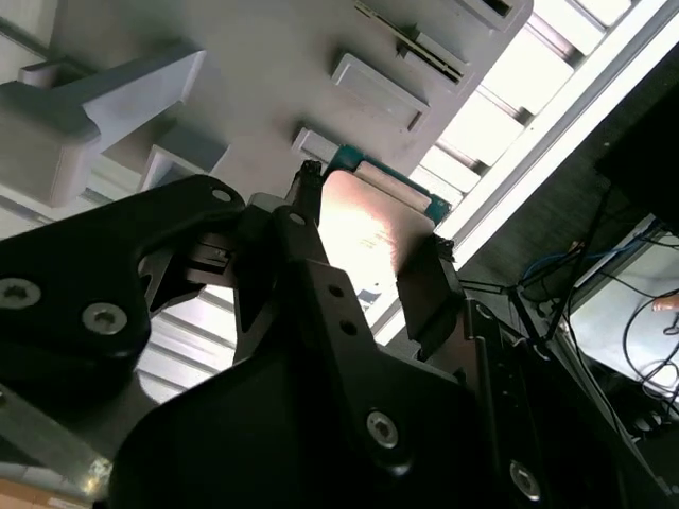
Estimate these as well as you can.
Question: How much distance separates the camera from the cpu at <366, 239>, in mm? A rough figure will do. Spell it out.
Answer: one hundred forty-eight millimetres

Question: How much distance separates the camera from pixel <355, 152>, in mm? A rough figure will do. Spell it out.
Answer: one hundred thirty-five millimetres

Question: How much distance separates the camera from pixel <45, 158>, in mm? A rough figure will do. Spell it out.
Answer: one hundred twenty-three millimetres

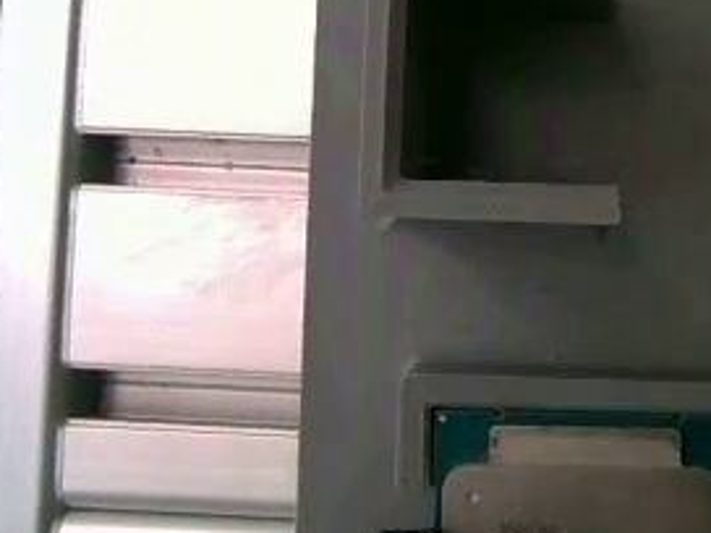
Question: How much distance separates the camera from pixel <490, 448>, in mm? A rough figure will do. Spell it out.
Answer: one hundred fifty-six millimetres

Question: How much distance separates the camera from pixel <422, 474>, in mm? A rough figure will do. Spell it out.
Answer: one hundred fifty-eight millimetres

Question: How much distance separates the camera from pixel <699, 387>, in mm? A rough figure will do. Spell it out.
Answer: one hundred fifty-four millimetres

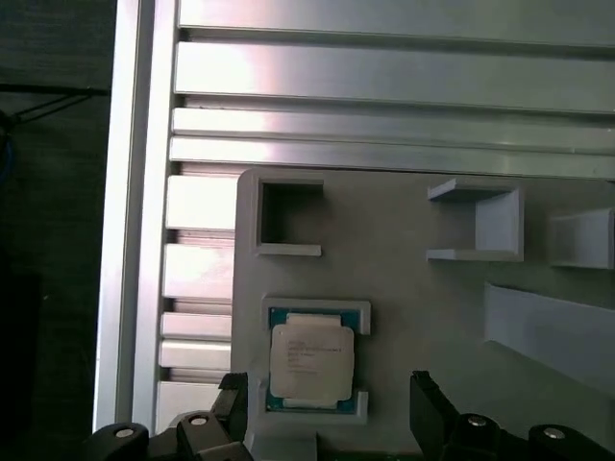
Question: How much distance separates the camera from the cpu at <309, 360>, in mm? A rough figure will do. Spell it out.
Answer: one hundred ninety-six millimetres

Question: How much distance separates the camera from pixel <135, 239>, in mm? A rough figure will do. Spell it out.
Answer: two hundred twenty-four millimetres

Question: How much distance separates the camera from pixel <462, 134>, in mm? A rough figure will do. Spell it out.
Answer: two hundred twenty-three millimetres

